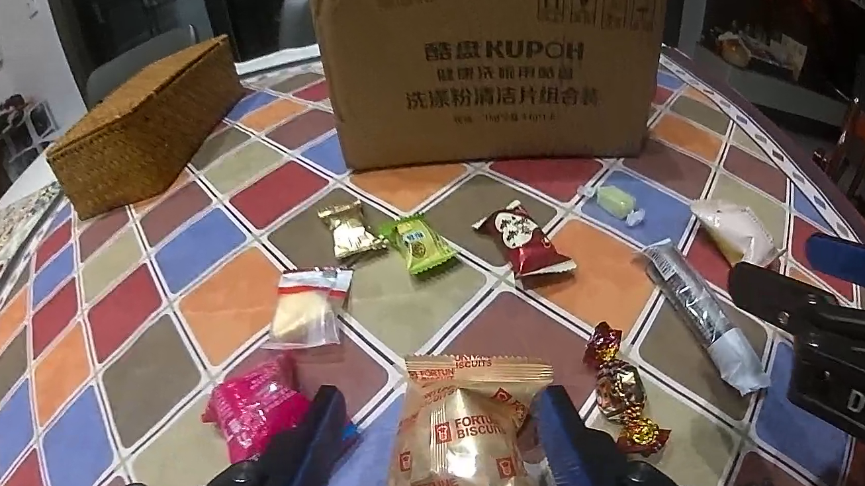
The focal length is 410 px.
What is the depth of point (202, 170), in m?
0.338
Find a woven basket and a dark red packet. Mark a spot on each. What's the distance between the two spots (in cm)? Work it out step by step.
Woven basket: at (123, 155), depth ~ 28.1 cm
Dark red packet: at (520, 238), depth ~ 21.0 cm
Offset across the image ~ 35.3 cm
Depth offset = 28.1 - 21.0 = 7.1 cm
Distance = sqrt(offset across the image**2 + depth offset**2) = sqrt(35.3**2 + 7.1**2) = 36.0 cm
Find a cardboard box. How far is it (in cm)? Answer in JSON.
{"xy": [451, 56], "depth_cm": 22.4}
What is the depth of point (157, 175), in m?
0.311
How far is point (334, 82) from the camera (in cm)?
23.4
